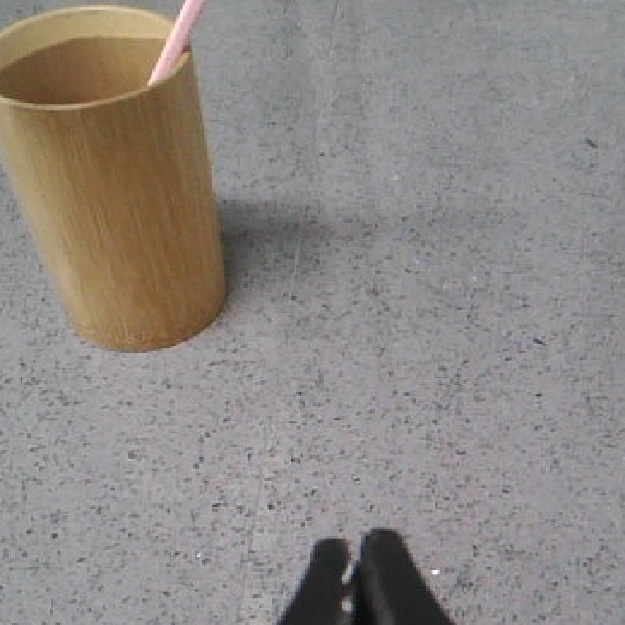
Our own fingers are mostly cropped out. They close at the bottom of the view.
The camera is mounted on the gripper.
* **end effector to the bamboo holder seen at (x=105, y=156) axial:** 22.1 cm
* **vertical aim offset for the bamboo holder, gripper frame:** 3.5 cm up
* **sideways offset of the bamboo holder from fingertips:** 9.7 cm to the left
